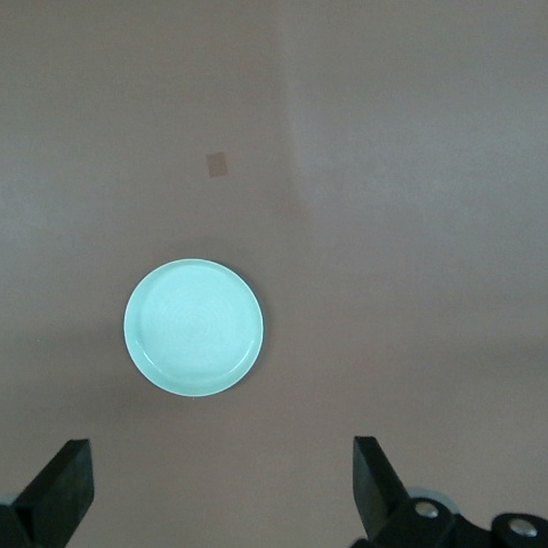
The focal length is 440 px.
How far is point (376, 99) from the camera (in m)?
0.563
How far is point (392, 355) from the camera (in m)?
0.597
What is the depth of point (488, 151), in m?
0.565
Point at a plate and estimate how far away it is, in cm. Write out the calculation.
Location: (194, 324)
Opposite edges: (125, 327), (263, 327)
Span in the image = 263 − 125 = 138 px
Real span ≈ 18.7 cm
Distance from the camera = focal length × real span / span in the image = 440 × 18.7 / 138 = 59.6 cm
